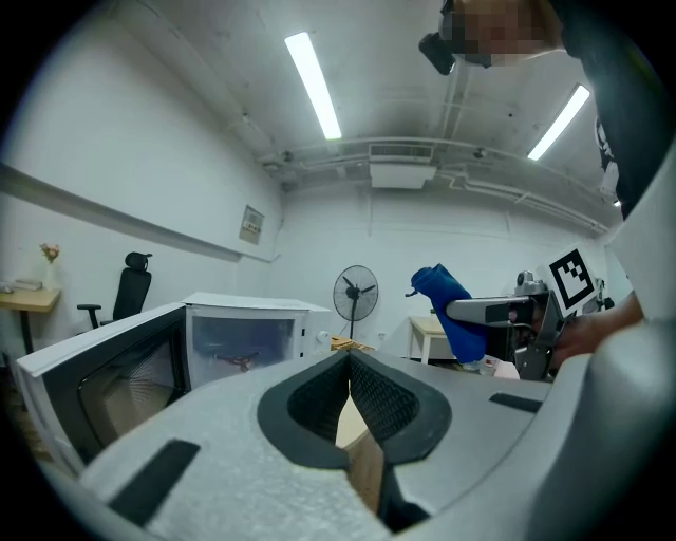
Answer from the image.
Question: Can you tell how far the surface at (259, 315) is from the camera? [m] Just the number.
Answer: 0.39

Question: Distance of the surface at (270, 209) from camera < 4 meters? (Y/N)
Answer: Y

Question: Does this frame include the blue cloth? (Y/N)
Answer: Y

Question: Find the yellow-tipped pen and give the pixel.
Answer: Can't see any yellow-tipped pen

